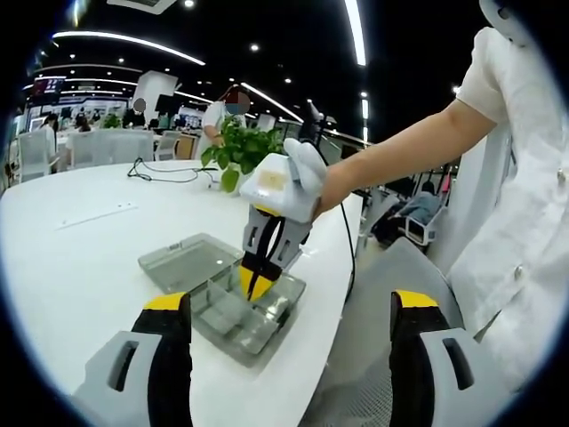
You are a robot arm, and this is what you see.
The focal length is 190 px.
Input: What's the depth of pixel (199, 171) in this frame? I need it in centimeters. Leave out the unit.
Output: 95.5
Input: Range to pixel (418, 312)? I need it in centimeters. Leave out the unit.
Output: 6.5
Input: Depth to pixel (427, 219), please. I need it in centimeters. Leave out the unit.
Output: 192.5
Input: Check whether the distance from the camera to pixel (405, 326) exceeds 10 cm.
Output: nope
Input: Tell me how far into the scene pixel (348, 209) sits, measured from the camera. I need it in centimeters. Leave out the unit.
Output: 110.5
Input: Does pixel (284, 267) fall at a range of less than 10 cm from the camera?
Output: nope
